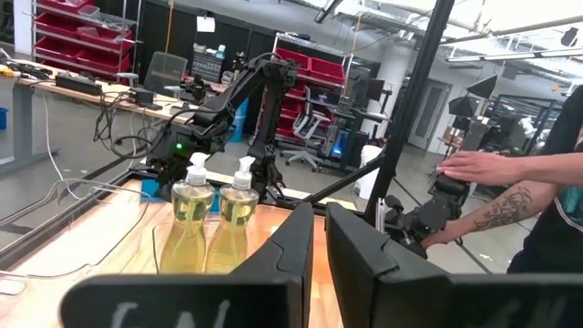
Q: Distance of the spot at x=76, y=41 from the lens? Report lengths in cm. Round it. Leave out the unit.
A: 406
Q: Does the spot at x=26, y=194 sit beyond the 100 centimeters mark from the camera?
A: Yes.
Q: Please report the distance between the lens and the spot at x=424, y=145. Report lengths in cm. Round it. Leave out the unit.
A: 554
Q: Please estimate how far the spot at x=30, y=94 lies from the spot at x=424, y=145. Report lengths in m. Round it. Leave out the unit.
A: 5.58
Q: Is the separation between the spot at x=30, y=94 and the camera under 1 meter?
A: No.
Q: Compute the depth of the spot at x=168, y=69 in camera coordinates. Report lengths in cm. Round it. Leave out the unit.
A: 349
